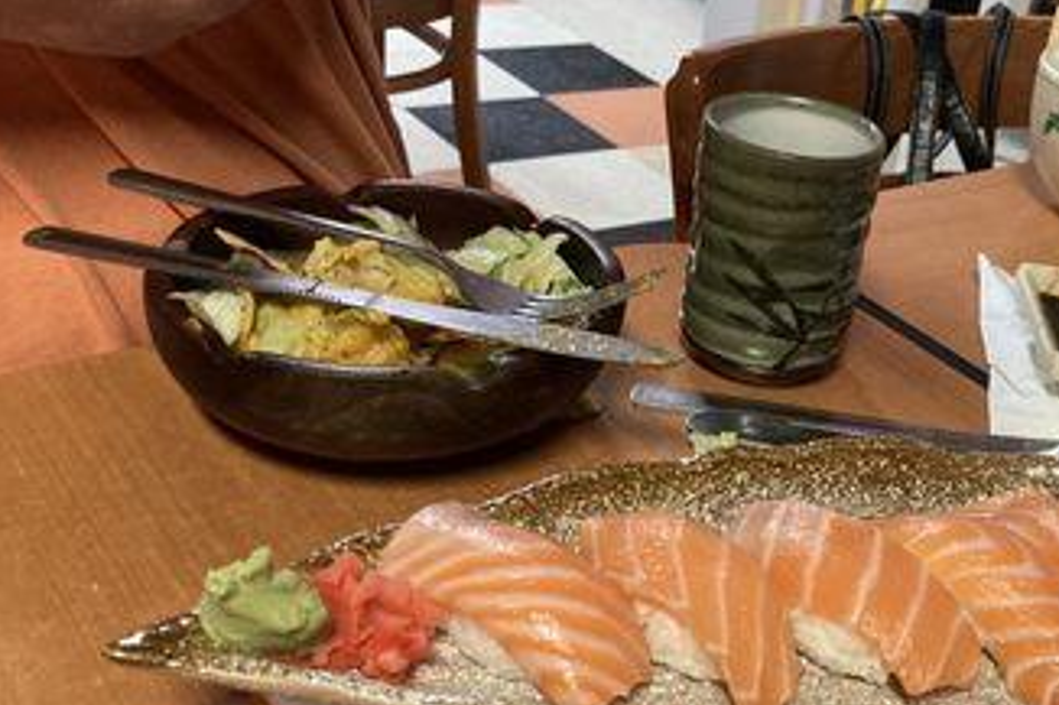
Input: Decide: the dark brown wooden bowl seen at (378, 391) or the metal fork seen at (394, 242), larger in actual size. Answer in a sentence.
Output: The metal fork is the larger one.
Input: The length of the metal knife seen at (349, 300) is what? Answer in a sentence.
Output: That's around 8.5 inches.
